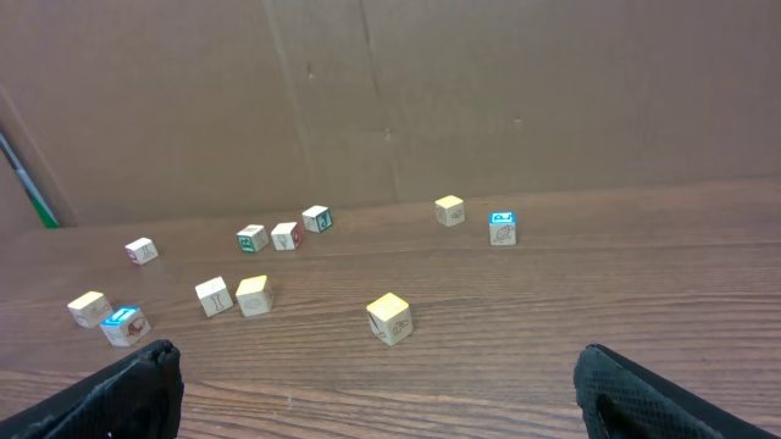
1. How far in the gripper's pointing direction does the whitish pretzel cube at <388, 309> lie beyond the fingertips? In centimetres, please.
21.9 centimetres
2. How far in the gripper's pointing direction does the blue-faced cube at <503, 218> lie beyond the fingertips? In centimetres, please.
35.3 centimetres
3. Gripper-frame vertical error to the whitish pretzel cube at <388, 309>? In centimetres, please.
15.2 centimetres down
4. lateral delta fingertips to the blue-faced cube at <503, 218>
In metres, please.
0.134 metres right
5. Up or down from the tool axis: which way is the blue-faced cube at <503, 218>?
down
